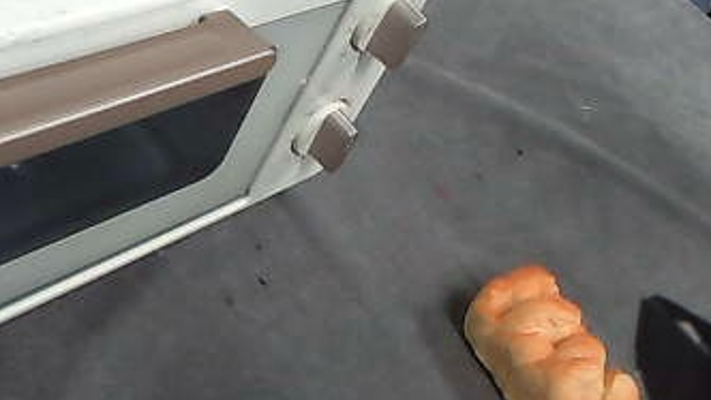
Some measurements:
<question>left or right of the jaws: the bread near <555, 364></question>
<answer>Right.</answer>
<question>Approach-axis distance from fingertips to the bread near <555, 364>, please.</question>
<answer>Approx. 305 mm.</answer>
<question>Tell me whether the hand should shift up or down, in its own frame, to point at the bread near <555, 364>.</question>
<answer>Down.</answer>
